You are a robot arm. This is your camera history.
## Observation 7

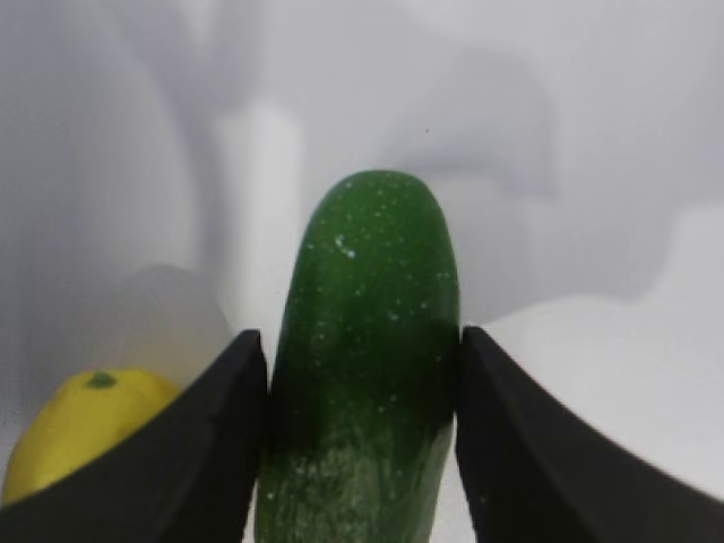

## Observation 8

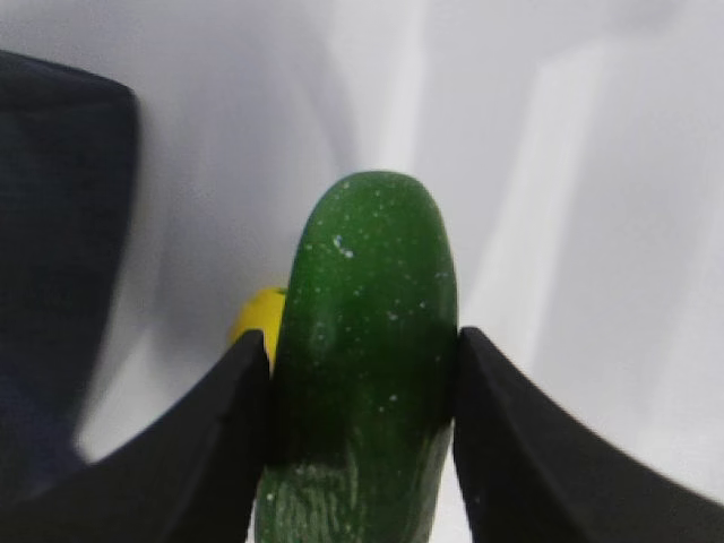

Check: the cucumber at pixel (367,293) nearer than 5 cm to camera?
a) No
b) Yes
a
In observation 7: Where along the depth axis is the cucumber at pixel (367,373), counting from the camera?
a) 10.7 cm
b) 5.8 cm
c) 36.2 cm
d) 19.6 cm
a
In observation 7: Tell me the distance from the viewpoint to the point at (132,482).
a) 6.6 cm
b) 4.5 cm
a
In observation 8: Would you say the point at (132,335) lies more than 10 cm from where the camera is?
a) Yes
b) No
a
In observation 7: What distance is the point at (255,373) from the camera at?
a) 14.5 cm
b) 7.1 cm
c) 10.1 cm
c
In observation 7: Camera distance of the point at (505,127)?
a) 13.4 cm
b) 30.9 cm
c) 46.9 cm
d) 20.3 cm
a
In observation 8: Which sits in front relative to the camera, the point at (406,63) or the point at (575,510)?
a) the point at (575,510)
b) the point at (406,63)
a
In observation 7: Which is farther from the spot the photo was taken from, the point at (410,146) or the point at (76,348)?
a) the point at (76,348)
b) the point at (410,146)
a
